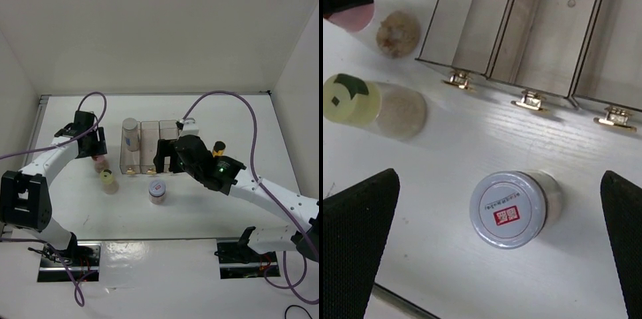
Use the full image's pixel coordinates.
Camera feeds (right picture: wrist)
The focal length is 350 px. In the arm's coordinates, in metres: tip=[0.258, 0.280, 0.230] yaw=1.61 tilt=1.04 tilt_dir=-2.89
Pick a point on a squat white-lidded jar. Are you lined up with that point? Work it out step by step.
Squat white-lidded jar: at (508, 208)
Where the gripper would land if lowered straight down: (580, 179)
Gap right in the image ≈ -0.042 m
Gap up in the image ≈ -0.023 m
Image right, in the arm's axes = (cos(yaw), sin(yaw)) = (cos(1.61), sin(1.61)) = (-0.039, 0.999)
Image up, in the arm's axes = (-sin(yaw), cos(yaw)) = (-0.999, -0.039)
Move = gap right · image right + gap up · image up = -0.042 · (-0.039, 0.999) + (-0.023) · (-0.999, -0.039) = (0.025, -0.041) m
Goal = tip + move = (0.258, 0.280) + (0.025, -0.041) = (0.283, 0.239) m
Distance to move = √(0.025² + (-0.041)²) = 0.048 m
Lined up (within 0.02 m)? 0.048 ≥ 0.02, so no
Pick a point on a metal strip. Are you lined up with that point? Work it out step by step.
Metal strip: at (416, 313)
Where the gripper would land if lowered straight down: (580, 179)
Gap right in the image ≈ -0.189 m
Gap up in the image ≈ -0.153 m
Image right, in the arm's axes = (cos(yaw), sin(yaw)) = (cos(1.61), sin(1.61)) = (-0.039, 0.999)
Image up, in the arm's axes = (-sin(yaw), cos(yaw)) = (-0.999, -0.039)
Move = gap right · image right + gap up · image up = -0.189 · (-0.039, 0.999) + (-0.153) · (-0.999, -0.039) = (0.160, -0.183) m
Goal = tip + move = (0.258, 0.280) + (0.160, -0.183) = (0.418, 0.097) m
Distance to move = √(0.160² + (-0.183)²) = 0.243 m
Lined up (within 0.02 m)? 0.243 ≥ 0.02, so no
